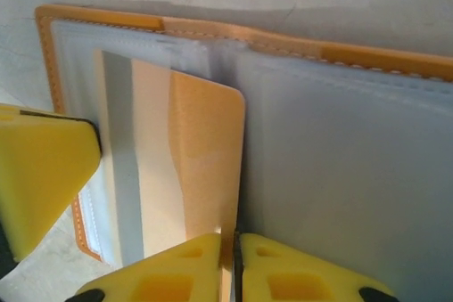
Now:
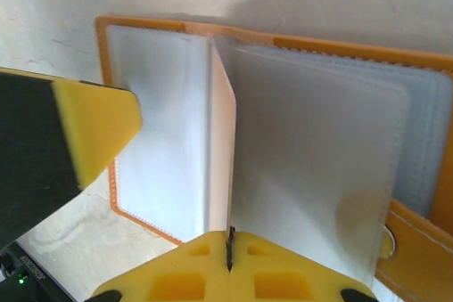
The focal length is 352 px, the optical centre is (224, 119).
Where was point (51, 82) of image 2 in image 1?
moved
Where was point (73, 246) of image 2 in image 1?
[33, 279]
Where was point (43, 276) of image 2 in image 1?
out of view
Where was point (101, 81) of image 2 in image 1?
[45, 92]
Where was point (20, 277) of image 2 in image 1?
out of view
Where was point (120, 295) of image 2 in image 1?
on the gripper
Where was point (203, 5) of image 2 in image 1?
out of view
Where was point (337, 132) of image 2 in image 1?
[394, 174]
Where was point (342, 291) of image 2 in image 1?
on the gripper
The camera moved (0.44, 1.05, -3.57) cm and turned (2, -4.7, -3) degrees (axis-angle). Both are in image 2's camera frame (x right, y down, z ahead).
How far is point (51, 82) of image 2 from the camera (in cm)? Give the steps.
Same point in image 1: it moved, so can't triangulate
Estimated depth ≈ 10.3 cm
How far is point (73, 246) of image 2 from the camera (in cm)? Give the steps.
Same point in image 1: (33, 279)
Lens distortion: small
Without the rotation = (33, 279) rotated by (-2, 4.7, 3) degrees = (58, 278)
Disparity in y = 278 - 246 = 32 px
Pixels from centre = 278 - 119 = 159 px
Depth = (focal length × move down - pixels from centre × move ahead) / disparity = (352 × 1.05 - 159 × (-3.57)) / 32 = (369.6 - (-567.63)) / 32 = 937.23 / 32 = 29.3 cm
